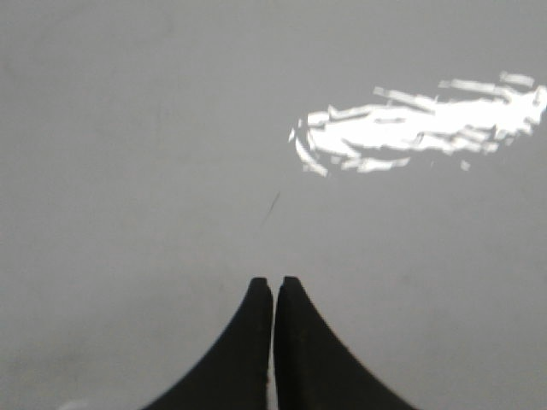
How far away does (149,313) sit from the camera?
0.621 feet

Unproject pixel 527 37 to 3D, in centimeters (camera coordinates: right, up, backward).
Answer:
(13.5, 8.1, -22.7)

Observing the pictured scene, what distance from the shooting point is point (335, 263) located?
0.19 m

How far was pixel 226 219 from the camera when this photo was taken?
202 millimetres

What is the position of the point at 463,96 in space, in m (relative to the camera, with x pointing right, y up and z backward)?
(0.097, 0.047, -0.218)

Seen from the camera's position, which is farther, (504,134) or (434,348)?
(504,134)

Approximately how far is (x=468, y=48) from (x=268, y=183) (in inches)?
5.12

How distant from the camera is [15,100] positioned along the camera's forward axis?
0.23m

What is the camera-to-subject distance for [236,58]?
9.04 inches

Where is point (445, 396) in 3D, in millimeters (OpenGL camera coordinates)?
(70, -85, -173)

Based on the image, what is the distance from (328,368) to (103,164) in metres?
0.17

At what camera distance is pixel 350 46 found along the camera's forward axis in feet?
0.75

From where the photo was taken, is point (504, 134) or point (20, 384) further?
point (504, 134)

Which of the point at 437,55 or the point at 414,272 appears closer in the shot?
the point at 414,272

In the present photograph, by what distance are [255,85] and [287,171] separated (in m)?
0.05

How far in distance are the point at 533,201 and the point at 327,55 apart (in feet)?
0.41

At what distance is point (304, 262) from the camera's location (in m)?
0.19

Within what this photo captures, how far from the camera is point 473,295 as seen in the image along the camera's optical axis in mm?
186

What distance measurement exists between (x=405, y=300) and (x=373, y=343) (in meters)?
0.02

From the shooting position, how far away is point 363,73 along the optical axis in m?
0.22
